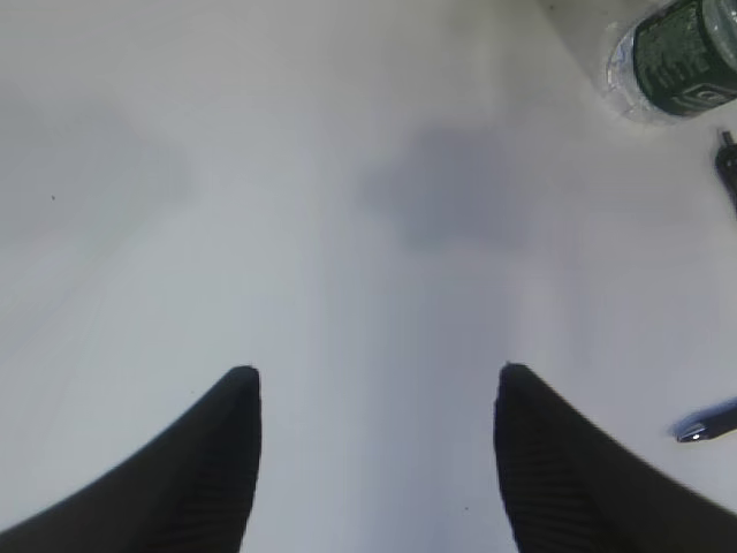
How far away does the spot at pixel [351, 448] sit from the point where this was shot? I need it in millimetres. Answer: 295 millimetres
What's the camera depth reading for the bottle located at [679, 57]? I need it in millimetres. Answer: 263 millimetres
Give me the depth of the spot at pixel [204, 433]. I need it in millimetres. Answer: 89 millimetres
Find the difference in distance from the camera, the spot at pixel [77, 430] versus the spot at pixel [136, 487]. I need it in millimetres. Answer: 199 millimetres
